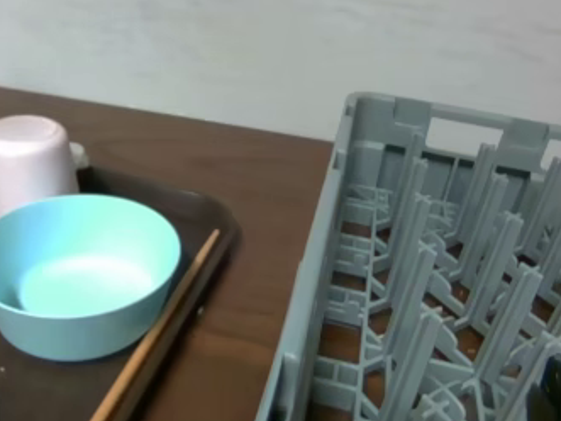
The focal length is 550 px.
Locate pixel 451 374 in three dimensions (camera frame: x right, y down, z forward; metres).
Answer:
(0.095, 0.091, 0.312)

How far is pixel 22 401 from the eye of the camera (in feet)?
0.893

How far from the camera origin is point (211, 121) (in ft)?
2.067

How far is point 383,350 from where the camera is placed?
32.7 cm

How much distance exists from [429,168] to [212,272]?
222mm

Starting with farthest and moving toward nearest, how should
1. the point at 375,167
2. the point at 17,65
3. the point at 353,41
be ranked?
the point at 17,65
the point at 353,41
the point at 375,167

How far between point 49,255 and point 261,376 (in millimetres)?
163

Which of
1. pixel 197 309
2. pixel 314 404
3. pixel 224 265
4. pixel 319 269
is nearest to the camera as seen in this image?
pixel 319 269

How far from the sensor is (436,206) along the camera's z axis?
48.7cm

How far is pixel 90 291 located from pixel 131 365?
76 millimetres

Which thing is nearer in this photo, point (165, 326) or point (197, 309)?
point (165, 326)

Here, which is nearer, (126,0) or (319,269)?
(319,269)

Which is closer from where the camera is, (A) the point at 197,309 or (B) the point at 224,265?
(A) the point at 197,309

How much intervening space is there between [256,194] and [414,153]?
142mm

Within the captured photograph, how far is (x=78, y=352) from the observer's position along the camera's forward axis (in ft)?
0.943

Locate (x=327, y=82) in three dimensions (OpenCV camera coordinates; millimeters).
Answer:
(50, -137, 590)

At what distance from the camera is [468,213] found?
0.461m

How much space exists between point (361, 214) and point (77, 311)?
24.1 cm

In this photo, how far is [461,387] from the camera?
0.303m

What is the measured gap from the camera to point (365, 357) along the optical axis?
32.2 centimetres

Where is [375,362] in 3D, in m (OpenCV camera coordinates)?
(0.054, 0.086, 0.316)

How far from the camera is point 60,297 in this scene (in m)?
0.341

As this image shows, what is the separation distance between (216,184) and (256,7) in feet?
0.646
